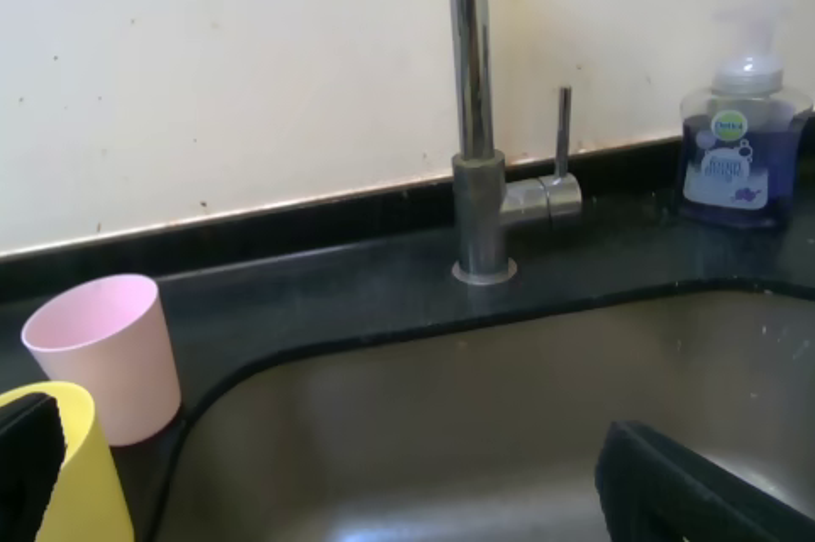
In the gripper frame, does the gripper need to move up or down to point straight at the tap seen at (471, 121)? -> down
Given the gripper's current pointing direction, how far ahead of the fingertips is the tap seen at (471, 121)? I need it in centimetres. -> 30.5 centimetres
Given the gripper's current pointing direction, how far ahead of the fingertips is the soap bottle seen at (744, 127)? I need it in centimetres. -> 31.8 centimetres
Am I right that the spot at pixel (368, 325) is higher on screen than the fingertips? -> yes
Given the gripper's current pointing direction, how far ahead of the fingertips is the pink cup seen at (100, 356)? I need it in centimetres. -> 15.2 centimetres
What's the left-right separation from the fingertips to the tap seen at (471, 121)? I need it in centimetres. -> 9.2 centimetres right
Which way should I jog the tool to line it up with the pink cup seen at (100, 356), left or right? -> left
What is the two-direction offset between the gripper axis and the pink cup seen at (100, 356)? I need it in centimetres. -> 12.3 centimetres left; 11.7 centimetres down
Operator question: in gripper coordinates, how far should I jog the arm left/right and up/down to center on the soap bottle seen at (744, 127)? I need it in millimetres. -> 291 millimetres right; 41 millimetres down
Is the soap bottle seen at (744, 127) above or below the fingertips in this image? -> above
